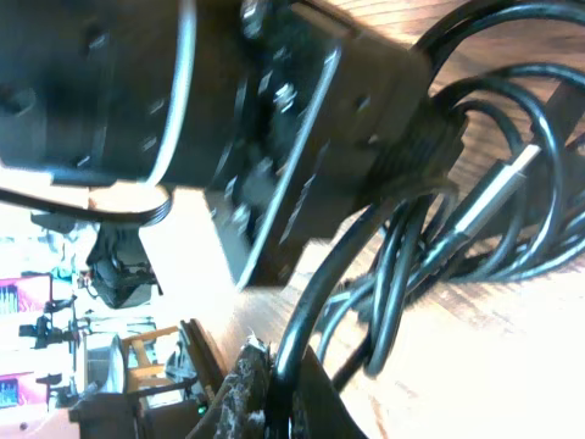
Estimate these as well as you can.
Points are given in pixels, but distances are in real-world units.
Based on this photo, what's the distance between pixel [507, 48] and pixel [163, 107]? -> ~154 mm
Distance between pixel [117, 135] and pixel [31, 34] please -> ~25 mm
distance camera pixel [163, 107] -> ~90 mm
Pixel [488, 321] and pixel [189, 322]: which one is nearer to the camera? -> pixel [488, 321]
Estimate, in the real 3D scene, the distance from pixel [189, 322] to pixel [248, 328]. -> ~173 mm
